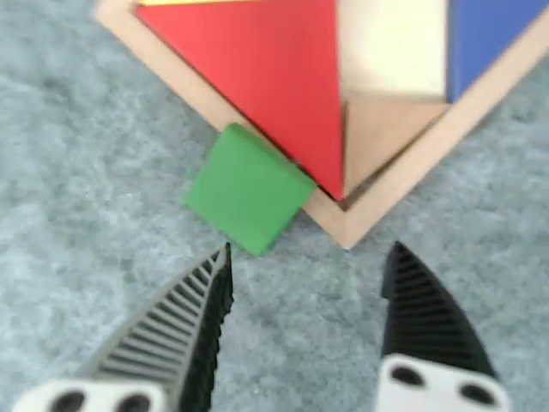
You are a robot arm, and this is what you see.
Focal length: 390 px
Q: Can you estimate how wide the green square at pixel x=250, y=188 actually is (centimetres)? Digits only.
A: 3.4
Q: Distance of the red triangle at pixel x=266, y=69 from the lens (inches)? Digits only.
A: 4.9
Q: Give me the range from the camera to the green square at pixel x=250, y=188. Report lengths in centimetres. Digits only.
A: 12.9
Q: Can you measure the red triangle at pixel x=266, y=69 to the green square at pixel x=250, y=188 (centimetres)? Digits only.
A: 3.9
